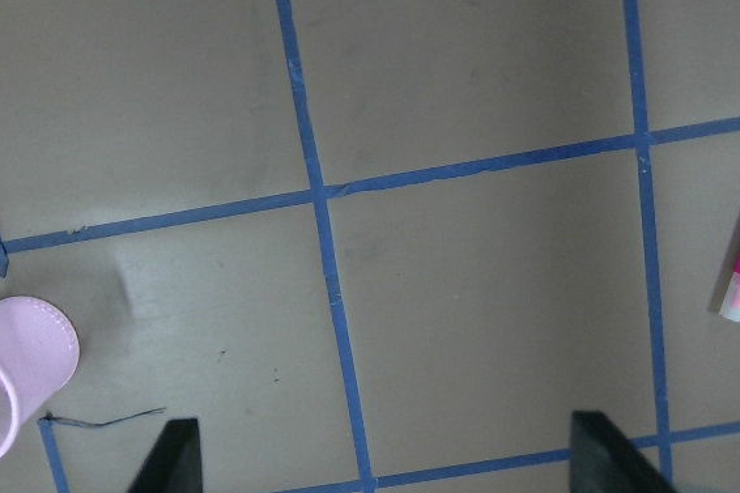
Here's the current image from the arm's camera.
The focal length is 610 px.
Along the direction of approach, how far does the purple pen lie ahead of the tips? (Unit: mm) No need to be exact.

~296mm.

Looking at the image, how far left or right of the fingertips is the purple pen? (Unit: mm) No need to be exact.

287mm right.

